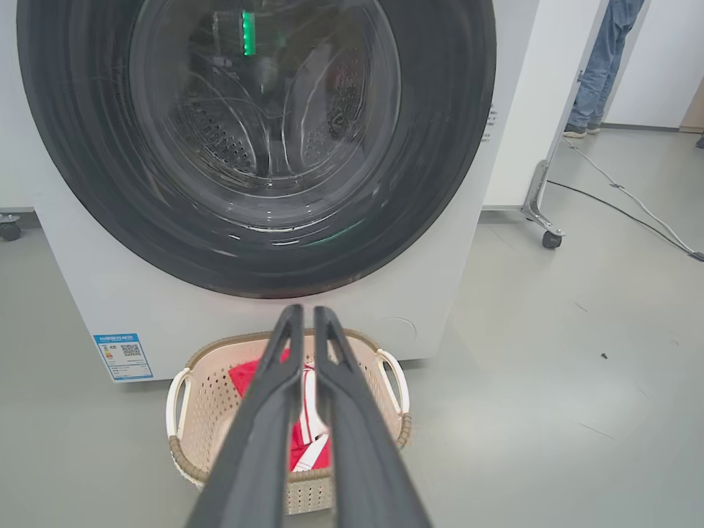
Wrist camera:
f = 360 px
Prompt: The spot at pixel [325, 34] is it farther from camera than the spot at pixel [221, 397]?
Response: No

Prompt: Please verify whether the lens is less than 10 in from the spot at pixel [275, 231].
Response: No

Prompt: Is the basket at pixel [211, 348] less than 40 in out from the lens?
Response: Yes

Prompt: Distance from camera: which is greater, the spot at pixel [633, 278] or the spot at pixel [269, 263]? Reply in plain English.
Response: For the spot at pixel [633, 278] versus the spot at pixel [269, 263], the deeper object is the spot at pixel [633, 278].

